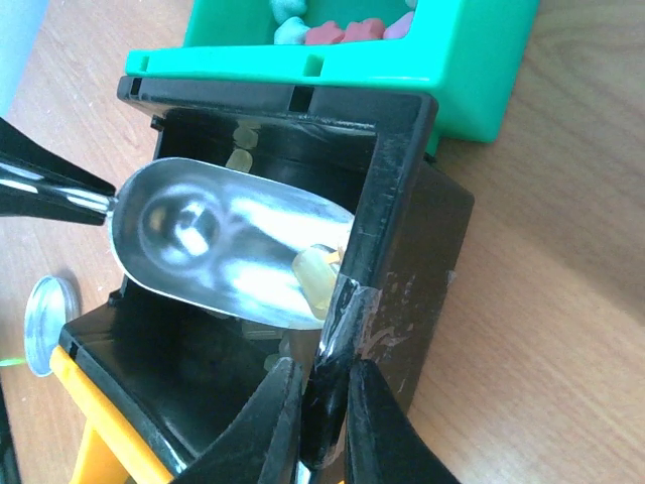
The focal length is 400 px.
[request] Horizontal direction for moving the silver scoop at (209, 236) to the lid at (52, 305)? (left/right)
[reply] left
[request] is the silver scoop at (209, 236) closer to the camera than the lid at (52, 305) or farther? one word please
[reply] closer
